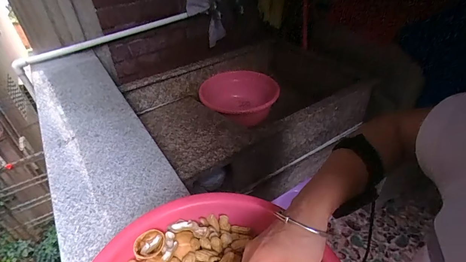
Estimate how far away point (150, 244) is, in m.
0.308
